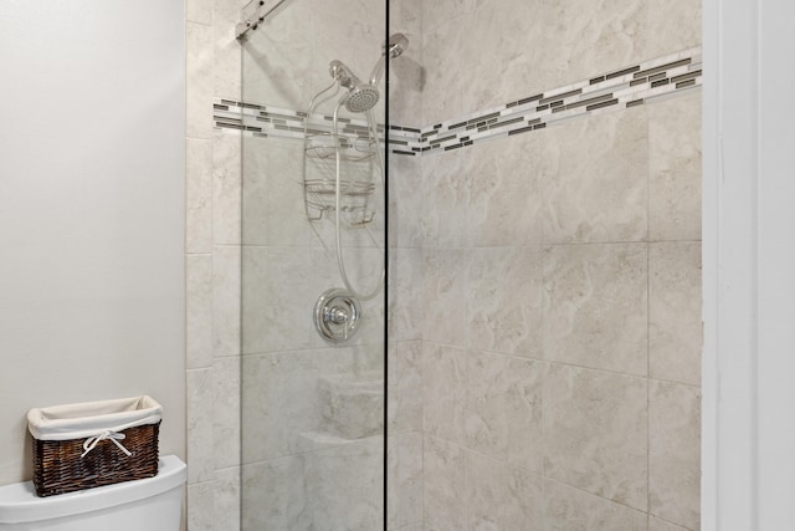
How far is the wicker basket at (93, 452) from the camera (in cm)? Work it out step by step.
Edge pixels: (32, 452), (158, 437)
Real size ~ 29.5 cm
Size in the image = sqrt((158 - 32)**2 + (452 - 437)**2) = 127 px
Focal length ~ 560 px
Depth = focal length * real size / size in the image = 560 * 29.5 / 127 = 130.1 cm
